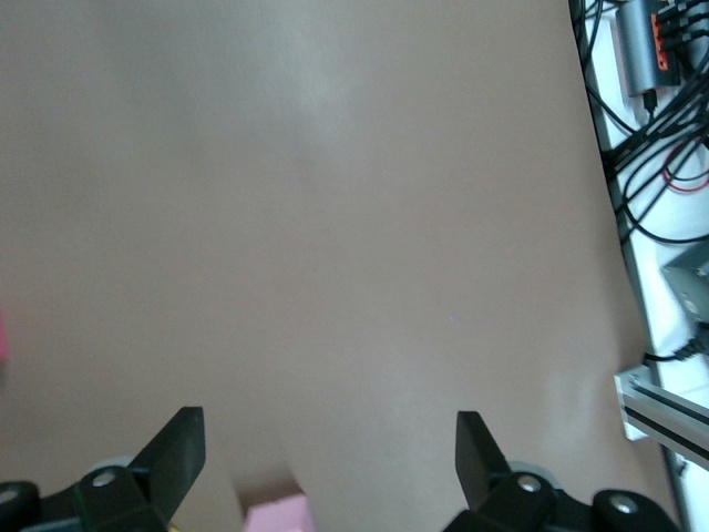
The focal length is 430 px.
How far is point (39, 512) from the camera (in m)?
0.098
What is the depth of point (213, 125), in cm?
44.3
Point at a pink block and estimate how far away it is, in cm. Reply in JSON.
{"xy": [286, 514], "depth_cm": 46.0}
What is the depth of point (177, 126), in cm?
44.0
